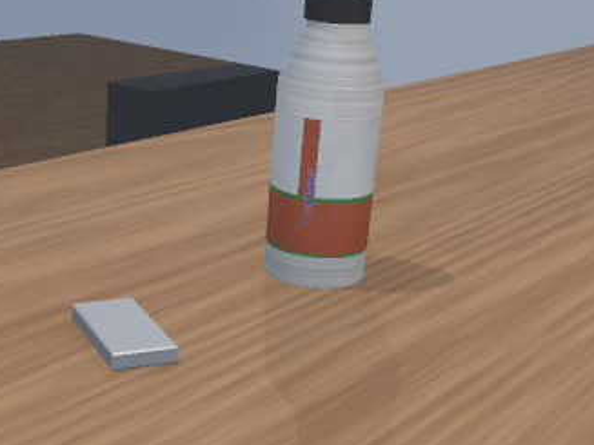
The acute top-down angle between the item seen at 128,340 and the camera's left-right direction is 63 degrees.
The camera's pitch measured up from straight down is 73 degrees.
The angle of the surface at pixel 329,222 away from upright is 0 degrees.
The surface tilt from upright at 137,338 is 90 degrees.
